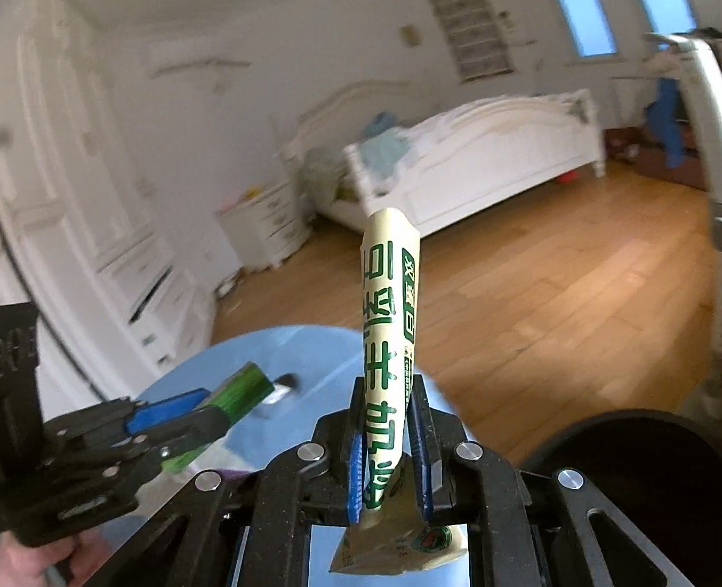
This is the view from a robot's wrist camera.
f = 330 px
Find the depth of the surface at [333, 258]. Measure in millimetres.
The surface at [333, 258] lies at roughly 2314 millimetres from the camera.
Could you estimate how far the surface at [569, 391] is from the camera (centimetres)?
From where the picture was taken, the surface at [569, 391] is about 74.9 centimetres away.
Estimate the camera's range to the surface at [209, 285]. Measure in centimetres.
Looking through the camera, the surface at [209, 285] is about 259.2 centimetres away.
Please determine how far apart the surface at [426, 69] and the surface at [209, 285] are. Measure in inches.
The actual distance between the surface at [426, 69] and the surface at [209, 285] is close to 132.2 inches.
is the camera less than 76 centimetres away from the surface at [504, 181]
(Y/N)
N
